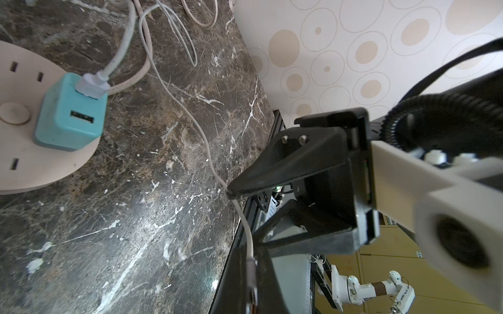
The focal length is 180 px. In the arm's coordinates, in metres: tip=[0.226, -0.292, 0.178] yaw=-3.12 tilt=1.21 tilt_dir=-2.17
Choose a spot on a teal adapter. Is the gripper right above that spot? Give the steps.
Teal adapter: at (70, 120)
Going straight down, the gripper lands at: (111, 246)
Error right in the image ≈ -0.072 m
Error up in the image ≈ 0.075 m
Image right, in the arm's axes = (cos(yaw), sin(yaw)) = (cos(-3.12), sin(-3.12)) = (-1.000, -0.022)
Image up, in the arm's axes = (-sin(yaw), cos(yaw)) = (0.022, -1.000)
Move = error right * image right + error up * image up = -0.072 * (-1.000, -0.022) + 0.075 * (0.022, -1.000) = (0.074, -0.073) m
Goal = tip + move = (0.226, -0.292) + (0.074, -0.073) = (0.300, -0.365) m
Length of the move = sqrt(0.074^2 + (-0.073)^2) = 0.104 m
Lined up (within 0.02 m)? 0.104 >= 0.02, so no
